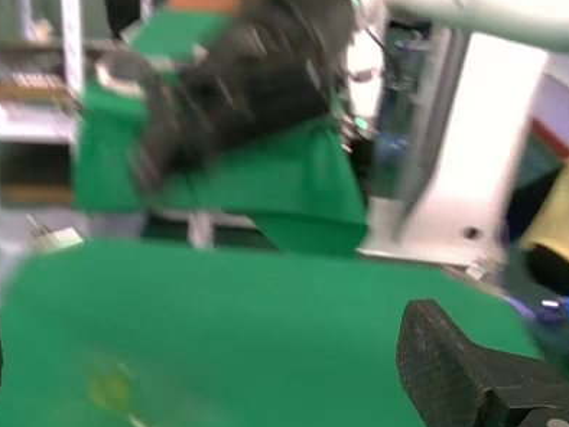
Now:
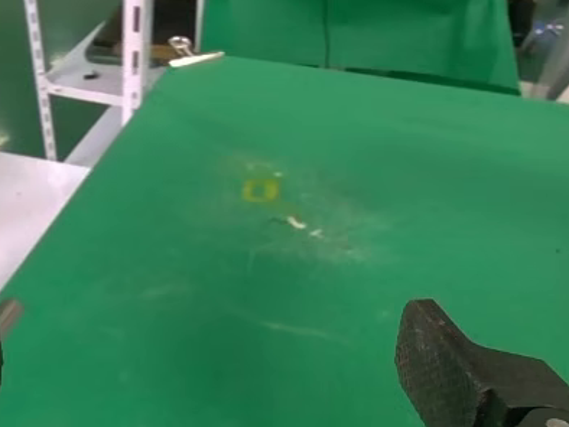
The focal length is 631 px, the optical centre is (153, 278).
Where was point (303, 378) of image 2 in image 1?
out of view
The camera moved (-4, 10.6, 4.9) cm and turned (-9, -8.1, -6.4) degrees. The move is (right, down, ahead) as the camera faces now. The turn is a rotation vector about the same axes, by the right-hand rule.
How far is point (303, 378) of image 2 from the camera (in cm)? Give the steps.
Same point in image 1: out of view, so can't triangulate
Depth ~ 45.6 cm
